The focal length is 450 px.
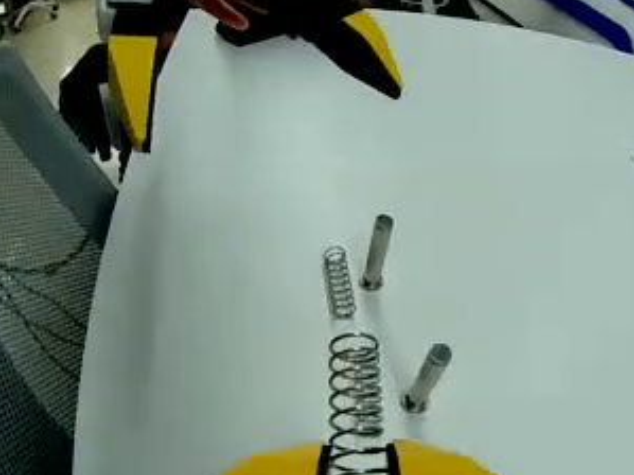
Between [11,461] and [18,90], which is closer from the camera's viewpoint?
[11,461]

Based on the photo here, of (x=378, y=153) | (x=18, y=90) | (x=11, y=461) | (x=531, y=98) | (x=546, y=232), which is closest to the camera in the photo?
(x=11, y=461)

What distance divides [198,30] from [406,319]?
57.6 cm

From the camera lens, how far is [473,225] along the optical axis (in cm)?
35.5

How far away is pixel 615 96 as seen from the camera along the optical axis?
0.621m

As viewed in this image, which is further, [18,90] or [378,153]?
[378,153]

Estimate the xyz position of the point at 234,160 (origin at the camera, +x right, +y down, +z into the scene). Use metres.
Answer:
(-0.076, -0.070, 0.398)

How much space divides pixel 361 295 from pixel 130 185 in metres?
0.222

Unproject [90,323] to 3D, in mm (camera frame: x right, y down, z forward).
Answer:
(-152, 56, 268)

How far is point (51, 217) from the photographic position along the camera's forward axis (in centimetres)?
30.7

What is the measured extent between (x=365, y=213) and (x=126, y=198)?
0.663 feet

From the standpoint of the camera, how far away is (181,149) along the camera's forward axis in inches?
15.99

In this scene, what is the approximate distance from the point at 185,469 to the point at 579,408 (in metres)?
0.243

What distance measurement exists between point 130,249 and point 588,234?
1.287 feet

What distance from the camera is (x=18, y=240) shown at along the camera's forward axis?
271mm

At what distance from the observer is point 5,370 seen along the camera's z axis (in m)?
0.230

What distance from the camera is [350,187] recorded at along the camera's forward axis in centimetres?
38.0

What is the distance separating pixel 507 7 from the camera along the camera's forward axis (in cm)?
334.9

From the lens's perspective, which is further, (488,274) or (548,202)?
(548,202)

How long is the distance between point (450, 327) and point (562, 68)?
2.055 ft

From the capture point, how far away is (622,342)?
27.5cm

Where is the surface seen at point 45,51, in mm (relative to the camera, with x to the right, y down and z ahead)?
(-1926, -1268, 2514)

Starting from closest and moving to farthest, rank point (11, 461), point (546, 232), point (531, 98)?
point (11, 461) < point (546, 232) < point (531, 98)
